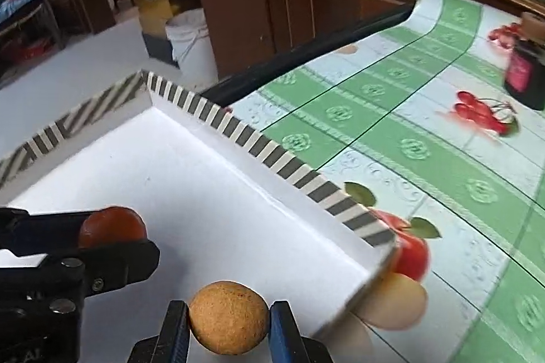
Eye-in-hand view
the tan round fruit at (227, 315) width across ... 26mm
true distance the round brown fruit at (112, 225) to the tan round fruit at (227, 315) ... 75mm
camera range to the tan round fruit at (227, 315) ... 104mm
